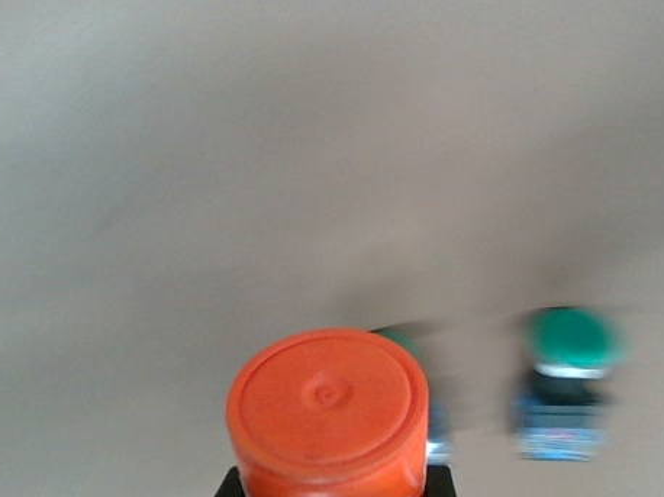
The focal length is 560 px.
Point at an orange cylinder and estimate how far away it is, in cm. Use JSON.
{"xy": [328, 407], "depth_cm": 12.3}
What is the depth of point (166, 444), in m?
0.324
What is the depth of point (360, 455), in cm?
11.5
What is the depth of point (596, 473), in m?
0.333
